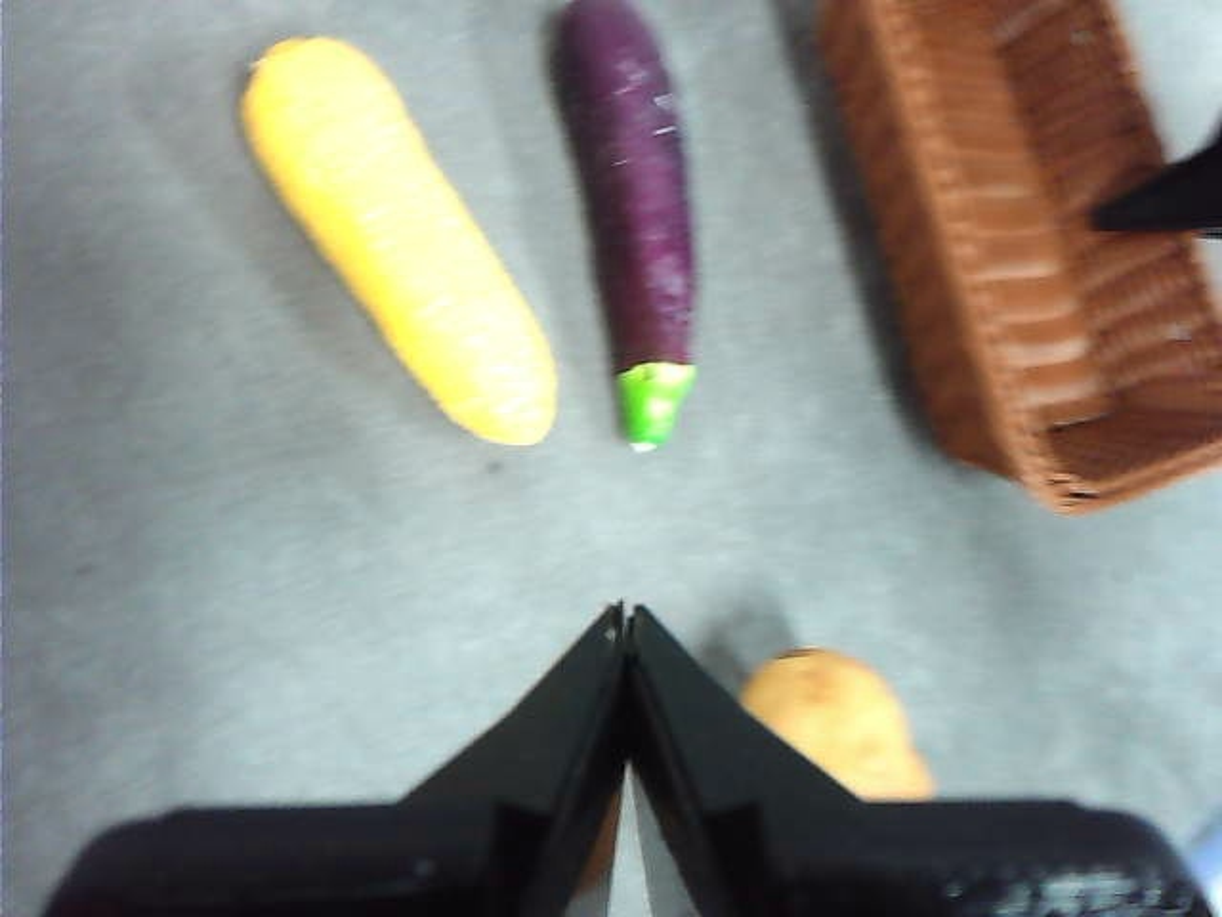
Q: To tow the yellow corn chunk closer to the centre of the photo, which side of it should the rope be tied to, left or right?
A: Right.
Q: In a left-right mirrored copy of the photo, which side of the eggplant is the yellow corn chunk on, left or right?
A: Right.
